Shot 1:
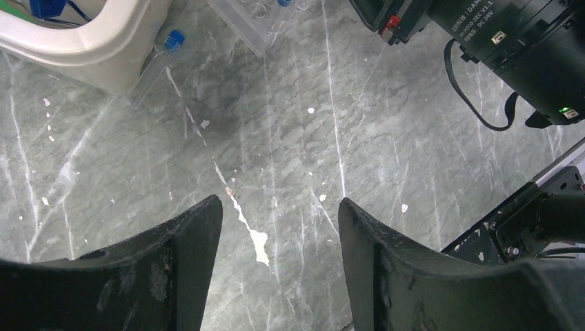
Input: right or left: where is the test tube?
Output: left
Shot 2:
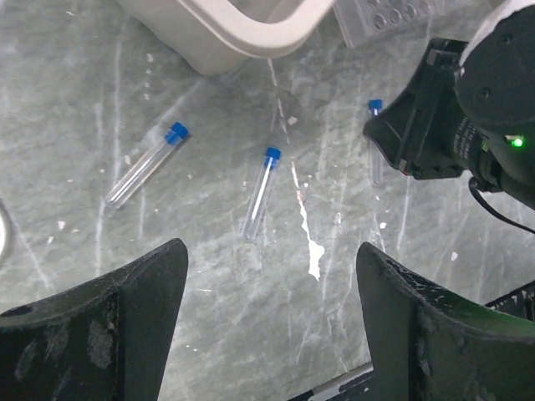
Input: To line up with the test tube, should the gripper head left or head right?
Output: left
